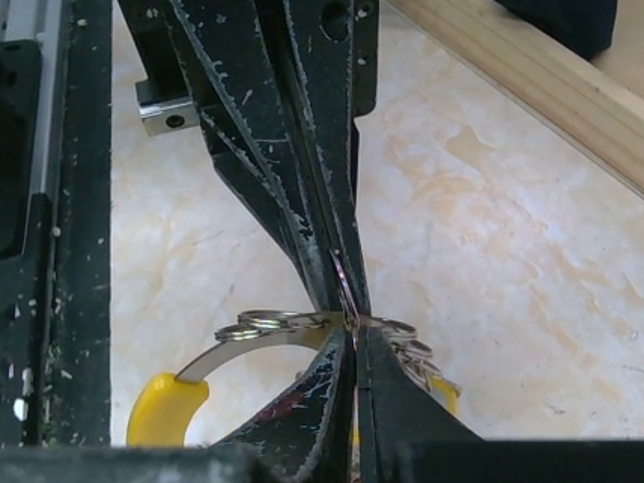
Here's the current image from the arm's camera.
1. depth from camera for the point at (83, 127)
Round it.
45 centimeters.
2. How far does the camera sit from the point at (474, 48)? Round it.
44 centimeters.
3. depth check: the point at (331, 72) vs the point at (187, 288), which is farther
The point at (187, 288).
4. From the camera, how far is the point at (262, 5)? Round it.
14 centimeters.
